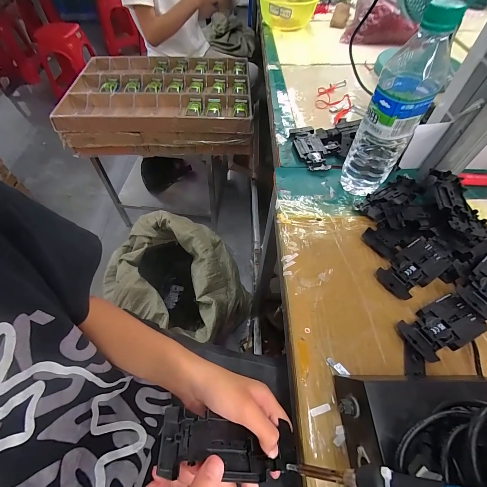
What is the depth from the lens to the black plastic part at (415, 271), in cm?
32.9
